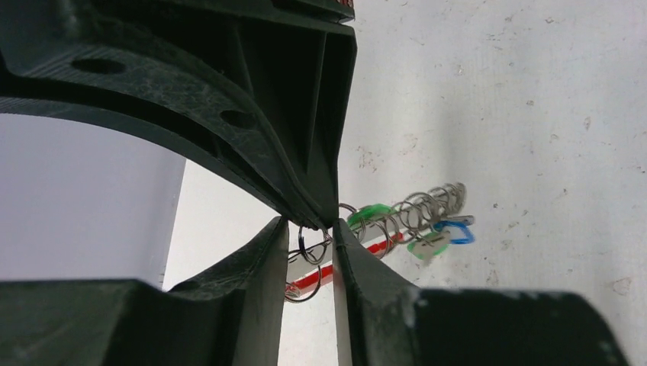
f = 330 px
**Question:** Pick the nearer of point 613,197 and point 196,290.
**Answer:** point 196,290

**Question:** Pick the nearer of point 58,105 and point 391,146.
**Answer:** point 58,105

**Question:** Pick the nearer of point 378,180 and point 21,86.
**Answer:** point 21,86

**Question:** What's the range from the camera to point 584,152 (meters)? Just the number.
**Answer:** 0.253

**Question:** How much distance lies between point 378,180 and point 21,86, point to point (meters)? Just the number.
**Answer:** 0.309

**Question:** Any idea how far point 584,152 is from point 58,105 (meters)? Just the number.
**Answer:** 0.319

